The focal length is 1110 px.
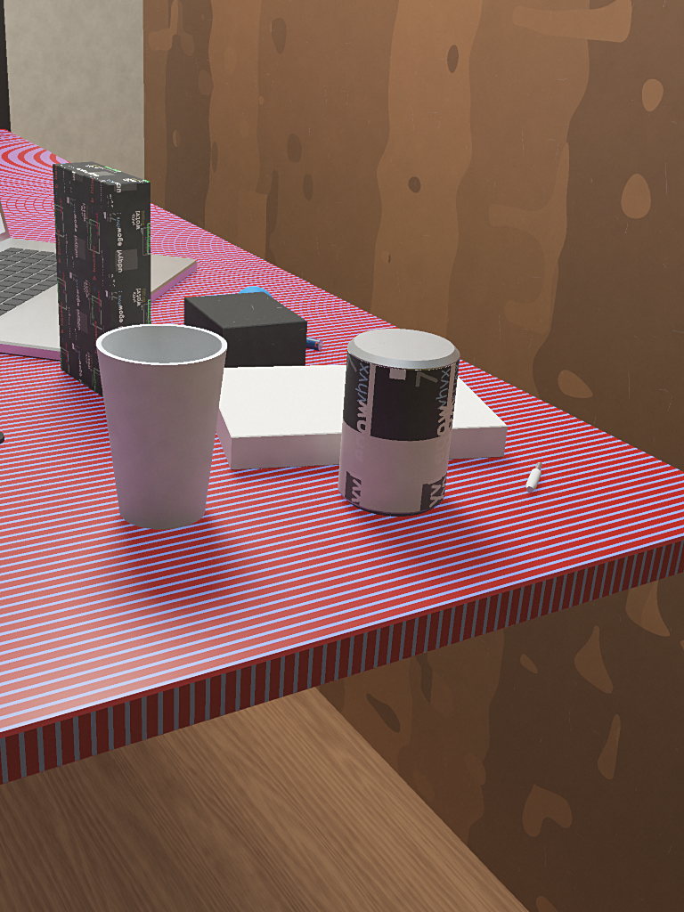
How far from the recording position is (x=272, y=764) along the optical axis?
6.183 ft

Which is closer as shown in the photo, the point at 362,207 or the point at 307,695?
the point at 362,207

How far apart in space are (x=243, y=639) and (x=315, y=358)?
47.3cm

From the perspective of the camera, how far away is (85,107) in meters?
4.042

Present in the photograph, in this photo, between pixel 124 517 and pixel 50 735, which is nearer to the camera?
pixel 50 735

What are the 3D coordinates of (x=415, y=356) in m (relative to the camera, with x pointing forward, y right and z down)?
(0.705, 0.047, -0.063)

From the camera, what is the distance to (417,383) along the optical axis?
2.296 ft

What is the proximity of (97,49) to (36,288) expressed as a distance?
3.203 meters

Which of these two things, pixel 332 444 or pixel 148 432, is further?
pixel 332 444

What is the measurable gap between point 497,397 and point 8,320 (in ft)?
1.505

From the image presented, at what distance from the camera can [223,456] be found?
2.669 feet

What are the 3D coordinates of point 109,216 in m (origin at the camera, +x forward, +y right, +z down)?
(0.833, -0.175, -0.179)

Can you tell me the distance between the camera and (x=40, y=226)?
144.2cm

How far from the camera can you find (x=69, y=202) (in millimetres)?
878

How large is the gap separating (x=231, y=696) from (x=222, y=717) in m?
1.464

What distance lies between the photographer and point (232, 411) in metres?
0.824

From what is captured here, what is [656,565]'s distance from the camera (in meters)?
0.736
